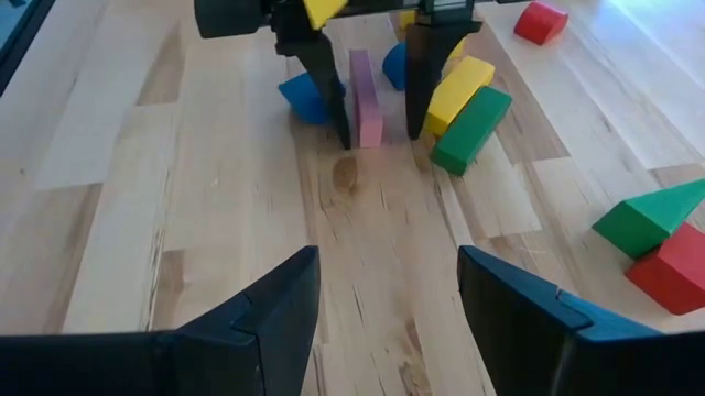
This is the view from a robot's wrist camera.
Operator: For the blue block located at (394, 59) to reach the location of the pink bar located at (368, 111), what distances along the camera's left/right, up/down and forward/back are needed? (Unit: cm) Use signs: + is right and up and forward. Format: JSON
Robot: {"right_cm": -2.1, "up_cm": -5.0, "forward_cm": -4.1}
Operator: Is the green bar located at (456, 149) too big across to fit between gripper fingers set to 5 cm? Format: JSON
Robot: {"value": false}
Operator: Ignoring horizontal offset, is the blue block located at (394, 59) down or up from the green bar located at (456, 149) in the frame? Format: JSON
Robot: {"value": "up"}
Operator: To get to the green bar located at (456, 149), does the yellow bar located at (470, 75) need to travel up or down in the frame? Format: JSON
Robot: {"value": "down"}
